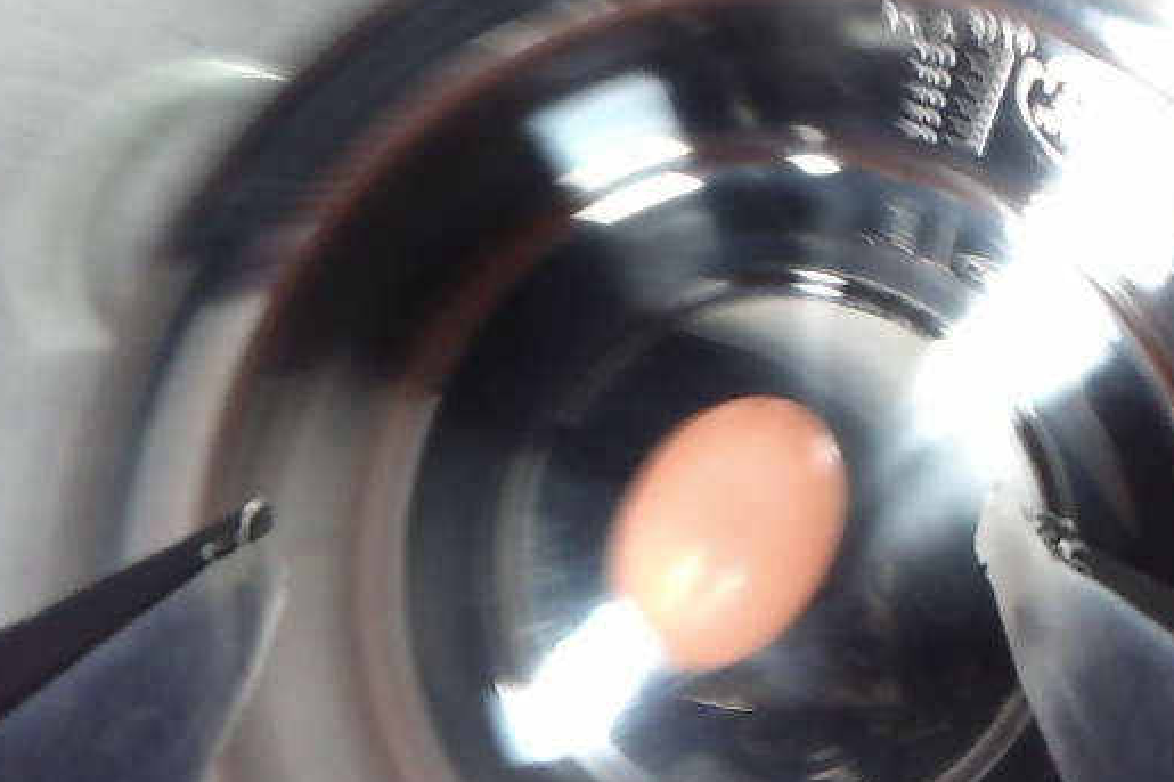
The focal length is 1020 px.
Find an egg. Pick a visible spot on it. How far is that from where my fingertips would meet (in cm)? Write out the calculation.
Where the fingertips would meet: at (642, 532), depth: about 13.4 cm
Egg: at (728, 520), depth: about 20.3 cm
Ahead = object depth - fingertip depth = 20.3 - 13.4 = 6.9 cm
Right of the fingertips: about 1.7 cm
Down from the fingertips: about 1.1 cm
Distance = sqrt(ahead^2 + right^2 + down^2) = sqrt(6.9^2 + 1.7^2 + 1.1^2) = 7.2 cm
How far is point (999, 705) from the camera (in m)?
0.24
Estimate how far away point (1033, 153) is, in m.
0.20
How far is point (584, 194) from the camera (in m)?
0.24
